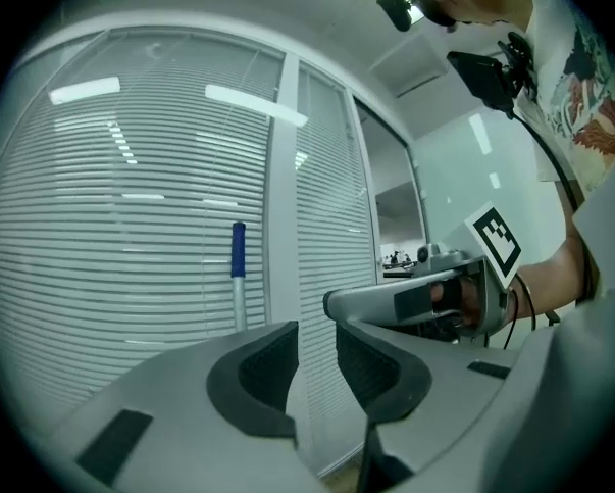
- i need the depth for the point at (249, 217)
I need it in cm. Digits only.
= 40.9
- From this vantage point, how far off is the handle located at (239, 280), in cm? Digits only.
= 29.6
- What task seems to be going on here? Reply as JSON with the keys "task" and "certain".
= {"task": "a person seems to be using hand-held grippers near a pole with a blue end, but the exact goal is unclear", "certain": false}
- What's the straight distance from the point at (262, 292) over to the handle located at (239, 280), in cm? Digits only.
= 11.8
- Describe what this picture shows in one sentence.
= A fisheye view past a gripper's grey and black jaws shows windows with white blinds, an upright pole with a blue end, and, on the right, a person in a patterned white shirt with another device carrying a black-and-white marker.
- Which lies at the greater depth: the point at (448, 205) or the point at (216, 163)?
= point at (448, 205)
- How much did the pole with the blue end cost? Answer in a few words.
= Can't tell from the photo.
